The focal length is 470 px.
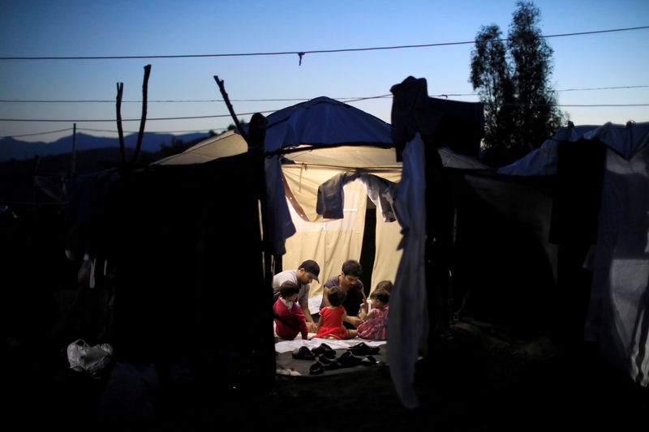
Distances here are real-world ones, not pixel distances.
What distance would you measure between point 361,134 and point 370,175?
2.73 feet

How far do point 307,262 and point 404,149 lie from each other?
3.59 meters

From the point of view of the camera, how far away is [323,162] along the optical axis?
7.23 m

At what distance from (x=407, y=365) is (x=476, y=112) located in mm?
2570

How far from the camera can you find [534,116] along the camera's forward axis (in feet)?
106

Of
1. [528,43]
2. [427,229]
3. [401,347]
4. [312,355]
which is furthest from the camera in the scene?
[528,43]

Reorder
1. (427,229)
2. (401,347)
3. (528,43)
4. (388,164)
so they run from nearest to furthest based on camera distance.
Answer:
1. (401,347)
2. (427,229)
3. (388,164)
4. (528,43)

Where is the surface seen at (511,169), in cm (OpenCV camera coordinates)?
(201, -50, 509)

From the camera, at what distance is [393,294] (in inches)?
155

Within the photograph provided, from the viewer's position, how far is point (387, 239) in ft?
29.4

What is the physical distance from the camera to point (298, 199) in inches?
296

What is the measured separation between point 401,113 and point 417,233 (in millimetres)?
1213

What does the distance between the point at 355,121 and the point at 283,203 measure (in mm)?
2587

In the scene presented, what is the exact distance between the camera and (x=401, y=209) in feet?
13.0

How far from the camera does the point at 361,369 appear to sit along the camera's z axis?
5.12m

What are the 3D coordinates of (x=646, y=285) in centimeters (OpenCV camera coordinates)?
(291, 63, 427)

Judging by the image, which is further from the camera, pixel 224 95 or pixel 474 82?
pixel 474 82

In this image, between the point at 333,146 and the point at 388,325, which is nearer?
the point at 388,325

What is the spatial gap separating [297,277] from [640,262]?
4.58 metres

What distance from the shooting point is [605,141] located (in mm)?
4379

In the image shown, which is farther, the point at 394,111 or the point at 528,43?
the point at 528,43

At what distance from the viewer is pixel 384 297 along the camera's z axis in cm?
659

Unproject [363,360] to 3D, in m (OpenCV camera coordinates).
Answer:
(0.44, 1.62, 5.32)
